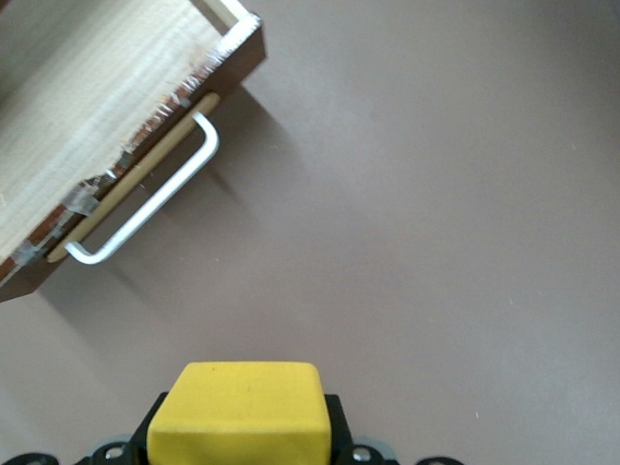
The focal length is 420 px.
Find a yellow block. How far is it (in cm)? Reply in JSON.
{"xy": [239, 437], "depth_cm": 11.3}
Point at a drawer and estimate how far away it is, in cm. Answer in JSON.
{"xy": [72, 95], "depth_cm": 38.4}
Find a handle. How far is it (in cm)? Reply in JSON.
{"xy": [195, 163], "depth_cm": 35.7}
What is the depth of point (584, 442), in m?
0.507
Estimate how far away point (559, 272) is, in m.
0.491
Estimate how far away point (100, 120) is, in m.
0.386
